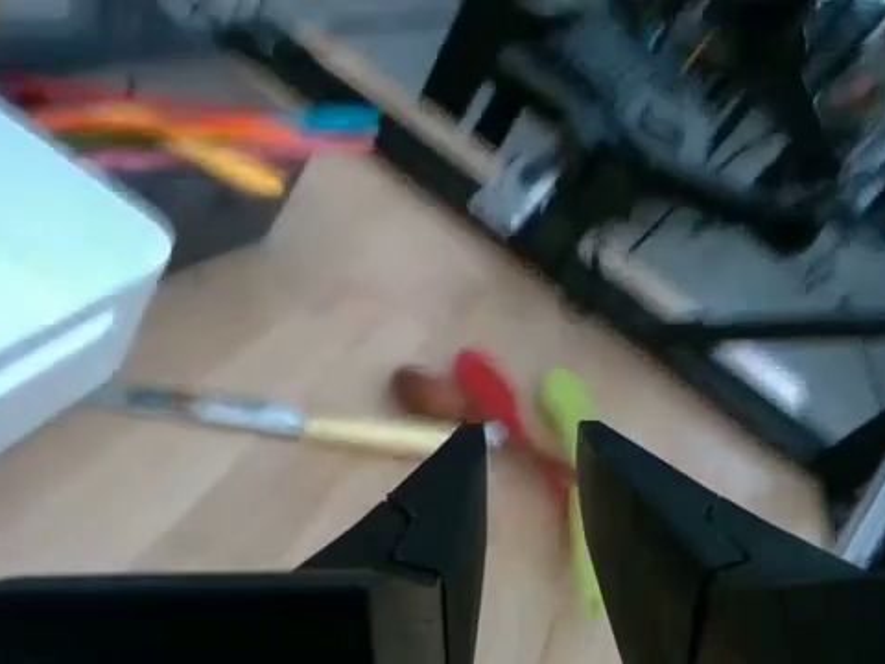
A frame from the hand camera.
The fingertips would draw level with the white bin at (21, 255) after a forward move of 20.4 centimeters.
The arm's lateral step to align the jaws with the white bin is 24.3 centimeters to the left.
